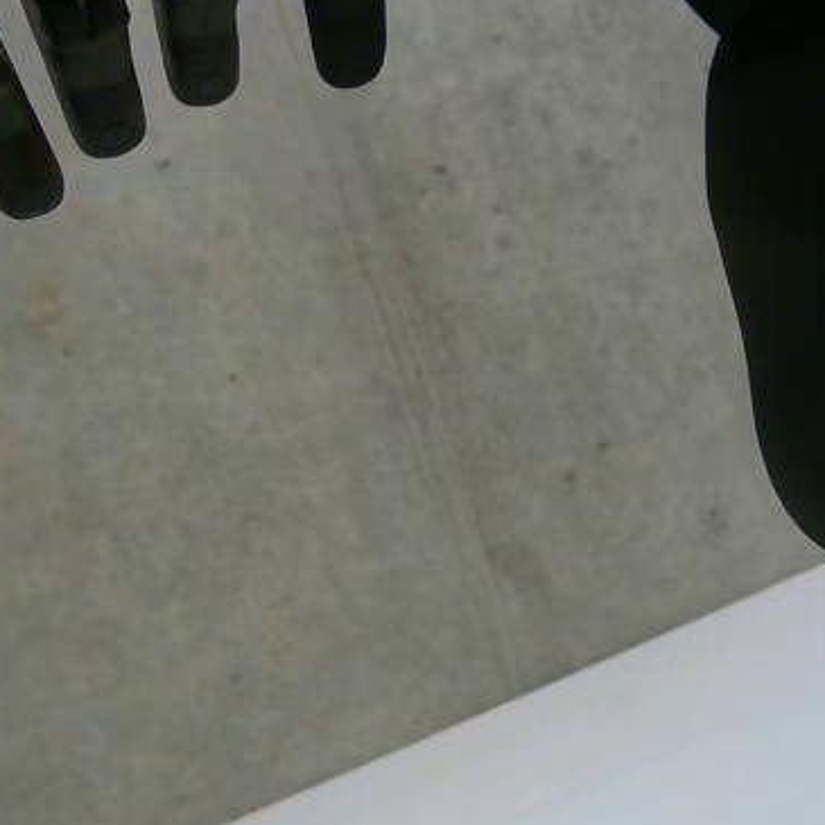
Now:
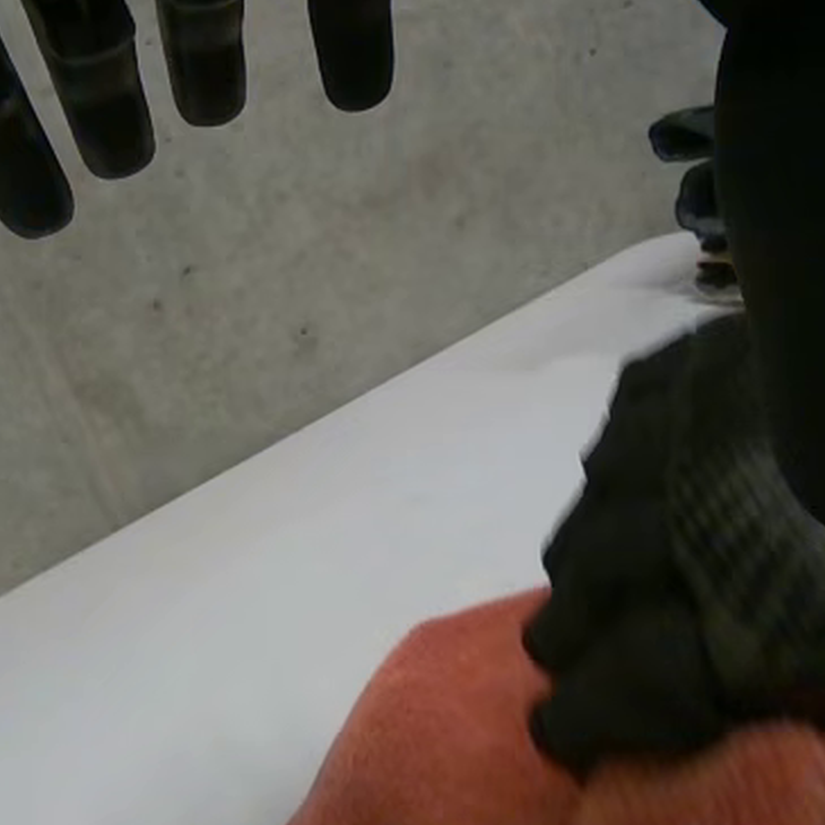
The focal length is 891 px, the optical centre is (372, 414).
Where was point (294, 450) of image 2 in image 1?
[703, 640]
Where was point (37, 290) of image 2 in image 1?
[464, 455]
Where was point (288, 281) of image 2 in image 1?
[700, 461]
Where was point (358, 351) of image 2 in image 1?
[768, 539]
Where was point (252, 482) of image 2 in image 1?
[660, 669]
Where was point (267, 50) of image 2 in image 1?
[694, 235]
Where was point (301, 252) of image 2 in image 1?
[715, 432]
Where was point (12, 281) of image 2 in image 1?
[444, 445]
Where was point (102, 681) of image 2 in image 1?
out of view
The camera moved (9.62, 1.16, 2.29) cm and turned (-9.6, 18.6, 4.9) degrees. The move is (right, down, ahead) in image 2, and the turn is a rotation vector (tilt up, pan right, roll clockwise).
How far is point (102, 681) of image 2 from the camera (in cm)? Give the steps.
Match in image 1: out of view, so can't triangulate
Depth ≈ 48.2 cm
